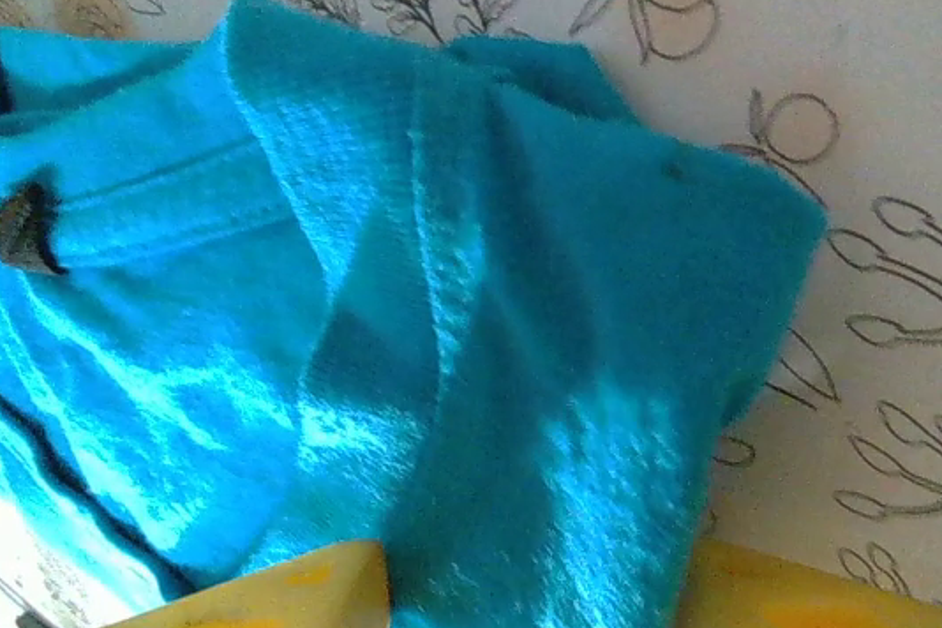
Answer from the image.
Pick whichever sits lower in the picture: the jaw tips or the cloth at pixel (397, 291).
the jaw tips
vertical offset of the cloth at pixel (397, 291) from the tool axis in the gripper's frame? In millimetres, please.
up 37 millimetres
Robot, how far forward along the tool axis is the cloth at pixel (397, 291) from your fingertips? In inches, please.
~0.4 inches
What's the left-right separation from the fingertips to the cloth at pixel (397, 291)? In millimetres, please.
left 16 millimetres
